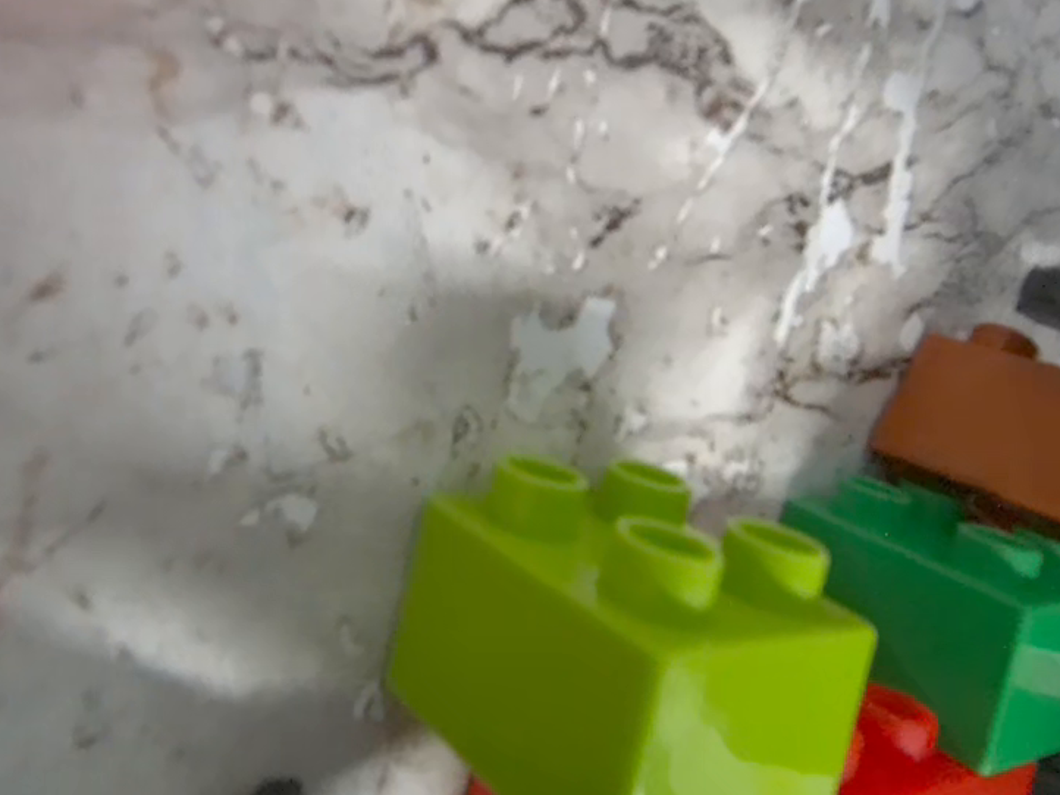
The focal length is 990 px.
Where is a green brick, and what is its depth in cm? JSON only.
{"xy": [633, 667], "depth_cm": 7.6}
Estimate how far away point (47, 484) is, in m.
0.078
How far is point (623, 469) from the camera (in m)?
0.105
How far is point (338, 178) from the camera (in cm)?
8.8
